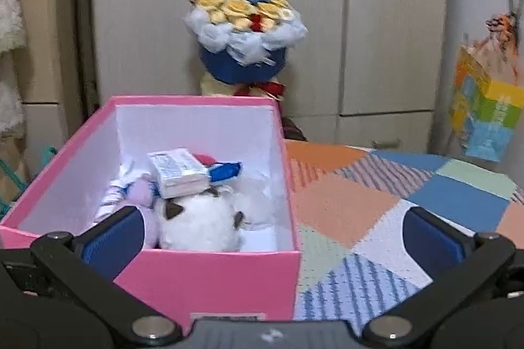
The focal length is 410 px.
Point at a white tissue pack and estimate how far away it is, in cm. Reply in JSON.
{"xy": [179, 173], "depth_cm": 32.6}
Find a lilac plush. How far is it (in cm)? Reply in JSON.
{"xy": [141, 193], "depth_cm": 32.9}
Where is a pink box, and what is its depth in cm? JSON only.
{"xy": [211, 277], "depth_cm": 22.5}
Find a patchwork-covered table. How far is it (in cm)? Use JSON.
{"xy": [379, 204], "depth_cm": 46.7}
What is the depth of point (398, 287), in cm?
33.7
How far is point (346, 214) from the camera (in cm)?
45.1
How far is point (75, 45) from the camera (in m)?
1.191
